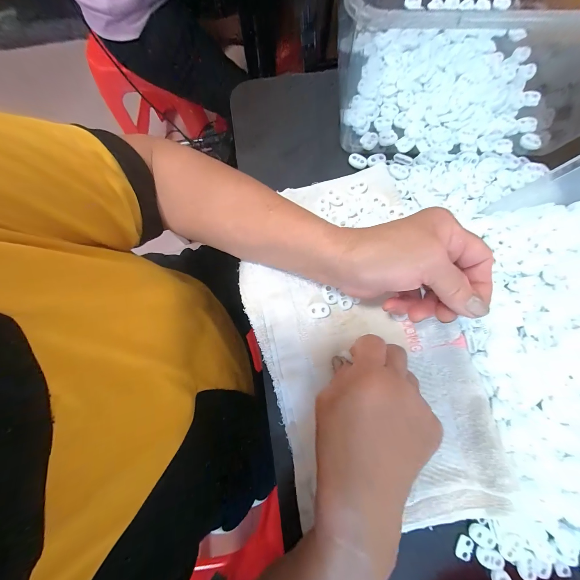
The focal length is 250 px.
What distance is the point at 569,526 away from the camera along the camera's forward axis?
8.36 inches

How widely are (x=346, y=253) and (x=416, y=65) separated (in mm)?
305

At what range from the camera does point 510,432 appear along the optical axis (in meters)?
0.219

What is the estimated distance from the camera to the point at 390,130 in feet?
0.994

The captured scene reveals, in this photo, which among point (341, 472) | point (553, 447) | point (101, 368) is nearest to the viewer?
point (341, 472)

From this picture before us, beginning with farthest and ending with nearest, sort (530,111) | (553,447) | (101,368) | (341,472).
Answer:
(530,111) > (553,447) > (101,368) > (341,472)

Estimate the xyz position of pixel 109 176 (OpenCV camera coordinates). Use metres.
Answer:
(-0.153, -0.096, 0.211)

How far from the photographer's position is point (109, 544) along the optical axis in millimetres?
150

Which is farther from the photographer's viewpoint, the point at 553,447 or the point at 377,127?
the point at 377,127

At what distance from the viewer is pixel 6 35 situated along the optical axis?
114.9 cm

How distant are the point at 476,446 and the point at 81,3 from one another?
101.5 cm

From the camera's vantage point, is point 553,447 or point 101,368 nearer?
point 101,368

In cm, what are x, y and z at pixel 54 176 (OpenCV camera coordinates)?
(-16.8, -8.1, 17.7)

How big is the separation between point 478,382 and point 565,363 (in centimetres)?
6.8

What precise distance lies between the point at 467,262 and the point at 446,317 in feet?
0.149

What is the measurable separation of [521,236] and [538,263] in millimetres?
31

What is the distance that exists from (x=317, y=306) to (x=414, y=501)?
195 mm

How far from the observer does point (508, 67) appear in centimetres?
31.7

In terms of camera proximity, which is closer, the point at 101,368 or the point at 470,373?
the point at 101,368

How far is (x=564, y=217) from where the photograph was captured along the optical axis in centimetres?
23.7

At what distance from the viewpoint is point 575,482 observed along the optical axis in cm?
20.6

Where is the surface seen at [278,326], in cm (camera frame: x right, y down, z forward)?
(-1.2, 3.7, 25.6)

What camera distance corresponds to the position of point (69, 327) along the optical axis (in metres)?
0.161
